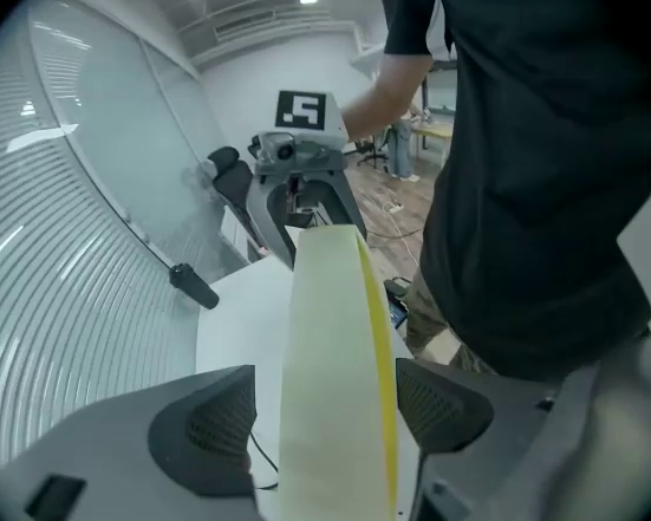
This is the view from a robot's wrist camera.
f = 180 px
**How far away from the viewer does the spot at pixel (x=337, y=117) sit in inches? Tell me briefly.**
Somewhere near 7 inches.

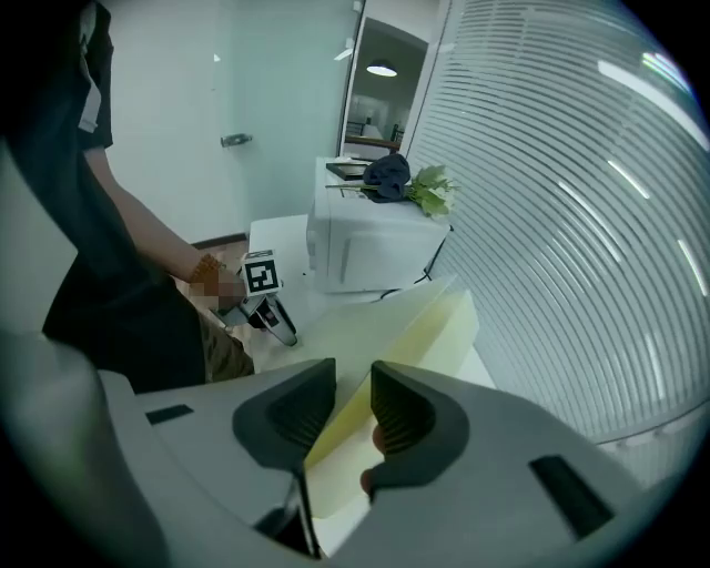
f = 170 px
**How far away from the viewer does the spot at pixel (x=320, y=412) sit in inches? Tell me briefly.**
Somewhere near 3 inches.

